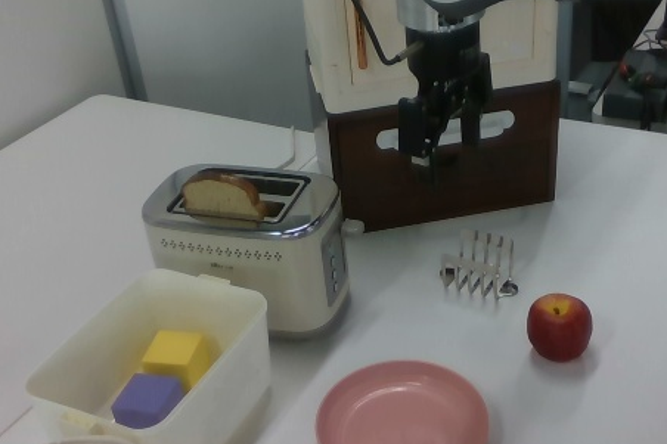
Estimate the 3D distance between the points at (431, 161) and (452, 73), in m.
0.098
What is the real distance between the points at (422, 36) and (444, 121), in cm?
9.2
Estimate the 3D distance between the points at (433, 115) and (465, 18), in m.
0.116
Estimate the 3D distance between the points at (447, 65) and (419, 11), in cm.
6.3
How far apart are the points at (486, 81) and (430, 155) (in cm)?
11.6
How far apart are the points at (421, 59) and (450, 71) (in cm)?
3.2
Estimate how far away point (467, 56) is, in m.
0.890
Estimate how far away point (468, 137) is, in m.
1.016
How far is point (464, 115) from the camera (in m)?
1.004
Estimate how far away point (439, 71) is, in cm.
89.4
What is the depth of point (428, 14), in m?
0.857
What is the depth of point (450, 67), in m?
0.890
